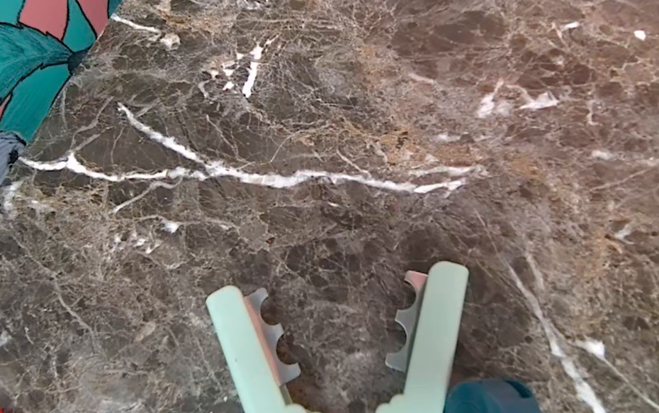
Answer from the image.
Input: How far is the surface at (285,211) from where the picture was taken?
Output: Approximately 0.266 m
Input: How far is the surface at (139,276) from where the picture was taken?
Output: Approximately 0.265 m
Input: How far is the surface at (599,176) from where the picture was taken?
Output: Approximately 0.245 m
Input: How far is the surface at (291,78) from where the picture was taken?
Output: Approximately 0.302 m
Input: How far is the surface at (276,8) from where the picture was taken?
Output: Approximately 0.329 m
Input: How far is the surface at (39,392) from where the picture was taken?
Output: Approximately 0.249 m
